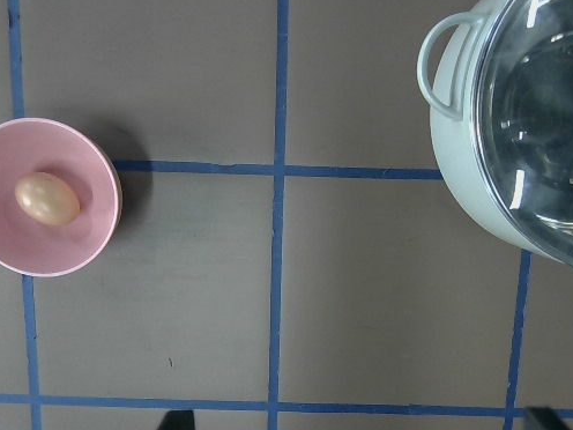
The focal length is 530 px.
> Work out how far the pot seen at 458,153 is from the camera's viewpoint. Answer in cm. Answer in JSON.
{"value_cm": 40.2}
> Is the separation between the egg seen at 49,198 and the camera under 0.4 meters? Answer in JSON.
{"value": false}
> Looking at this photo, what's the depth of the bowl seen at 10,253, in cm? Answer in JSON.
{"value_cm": 47.9}
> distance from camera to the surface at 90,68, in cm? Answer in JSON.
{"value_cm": 50.2}
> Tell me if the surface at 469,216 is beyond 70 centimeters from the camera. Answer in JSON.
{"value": false}
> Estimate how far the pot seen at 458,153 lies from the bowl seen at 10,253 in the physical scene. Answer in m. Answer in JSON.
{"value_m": 0.387}
